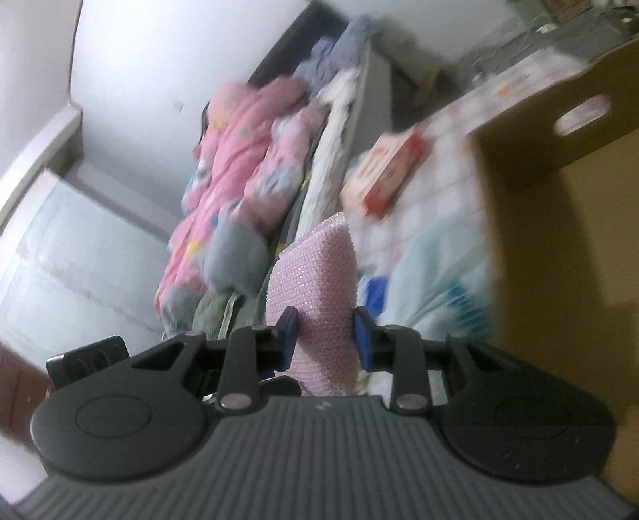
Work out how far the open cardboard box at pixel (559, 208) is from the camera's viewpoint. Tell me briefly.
I'd say 0.9 feet.
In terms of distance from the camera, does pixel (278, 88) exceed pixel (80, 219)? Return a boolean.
False
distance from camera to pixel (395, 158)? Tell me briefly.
Close to 1.9 feet.
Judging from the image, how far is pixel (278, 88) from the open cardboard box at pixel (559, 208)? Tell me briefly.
That's roughly 5.5 feet.
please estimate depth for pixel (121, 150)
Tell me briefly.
Maybe 8.7 feet.
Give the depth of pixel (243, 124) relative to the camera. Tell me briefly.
Maybe 4.9 feet.
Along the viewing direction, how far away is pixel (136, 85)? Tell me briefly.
Estimated at 6.4 feet.
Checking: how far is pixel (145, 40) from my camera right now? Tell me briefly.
Roughly 5.2 feet.
